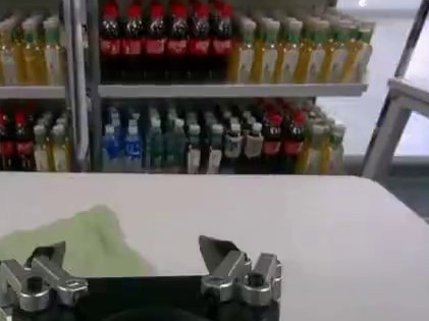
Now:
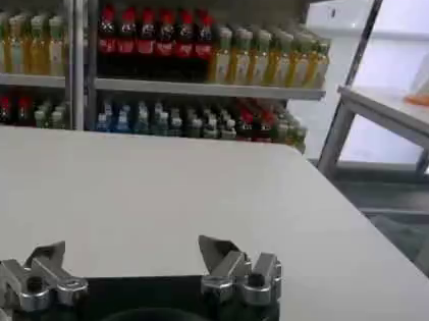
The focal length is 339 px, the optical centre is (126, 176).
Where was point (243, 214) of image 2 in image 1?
out of view
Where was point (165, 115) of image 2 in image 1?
[181, 122]
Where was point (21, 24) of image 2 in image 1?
[12, 29]
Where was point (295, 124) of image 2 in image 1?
[329, 123]
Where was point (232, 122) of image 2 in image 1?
[258, 126]
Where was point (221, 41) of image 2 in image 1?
[243, 34]
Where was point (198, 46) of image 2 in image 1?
[216, 42]
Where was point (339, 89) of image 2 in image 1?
[389, 82]
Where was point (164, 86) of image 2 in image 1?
[179, 90]
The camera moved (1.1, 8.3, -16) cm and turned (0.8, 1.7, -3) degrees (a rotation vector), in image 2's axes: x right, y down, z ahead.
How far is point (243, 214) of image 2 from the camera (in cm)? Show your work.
Same point in image 1: out of view, so can't triangulate
Estimated depth ≈ 42.8 cm
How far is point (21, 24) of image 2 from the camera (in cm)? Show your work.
Same point in image 1: (12, 29)
Lens distortion: small
Without the rotation = (12, 29) rotated by (-0.8, -1.7, 3) degrees = (9, 27)
Shift in x = 9 − 21 = -12 px
Pixels from centre = 9 − 126 = -117 px
Depth = (focal length × move right − pixels from centre × move ahead) ÷ shift = (339 × 1.1 − (-117) × (-16)) ÷ (-12) = (372.9 − 1872) ÷ (-12) = -1499.1 ÷ (-12) = 124.9 cm
